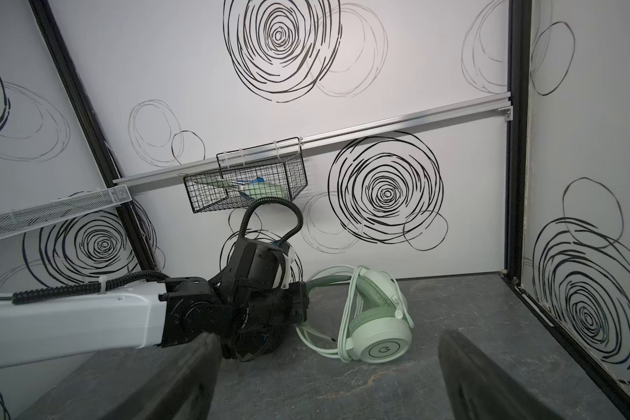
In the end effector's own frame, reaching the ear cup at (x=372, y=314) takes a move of 76 mm to the right, 237 mm down and 213 mm forward.
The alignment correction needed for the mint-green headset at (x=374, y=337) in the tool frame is 77 mm to the right and 255 mm down.
